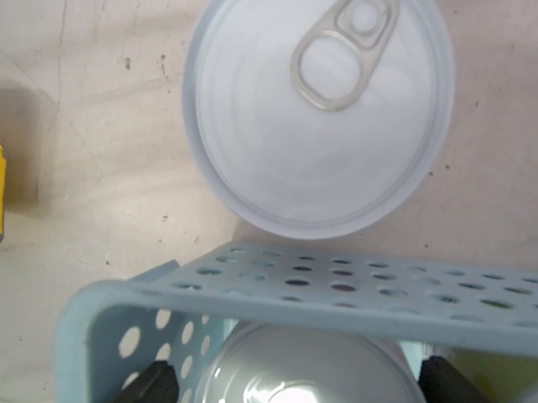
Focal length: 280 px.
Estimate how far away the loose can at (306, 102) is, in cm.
7.9
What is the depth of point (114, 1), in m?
0.145
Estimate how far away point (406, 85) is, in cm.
7.6
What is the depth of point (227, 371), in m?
0.090
